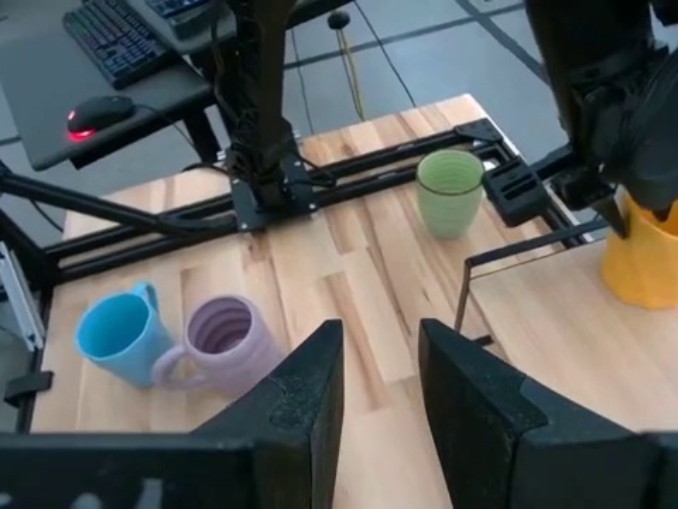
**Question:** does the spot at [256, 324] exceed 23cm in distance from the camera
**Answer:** yes

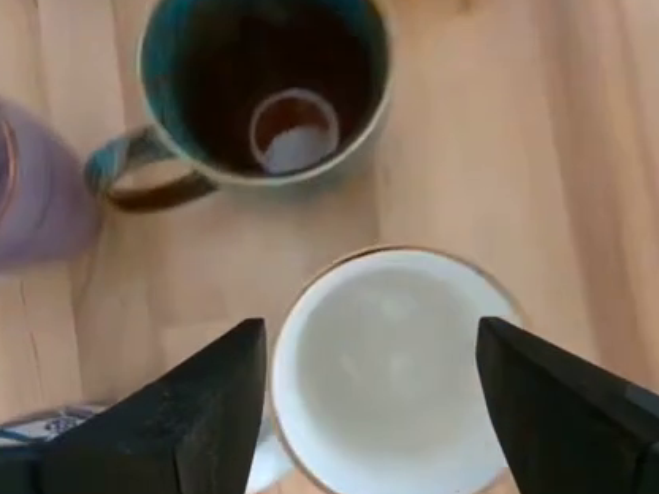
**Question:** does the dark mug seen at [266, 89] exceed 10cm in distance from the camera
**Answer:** yes

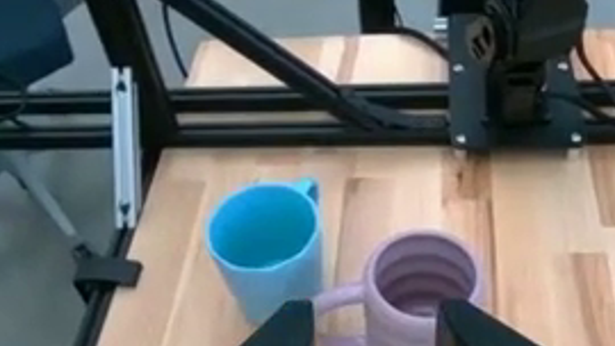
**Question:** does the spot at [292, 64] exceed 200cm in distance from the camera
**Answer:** no

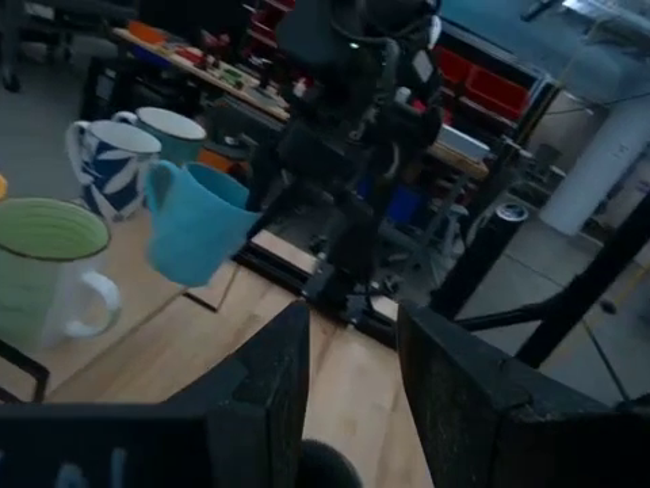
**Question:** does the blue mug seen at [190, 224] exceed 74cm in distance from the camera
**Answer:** no

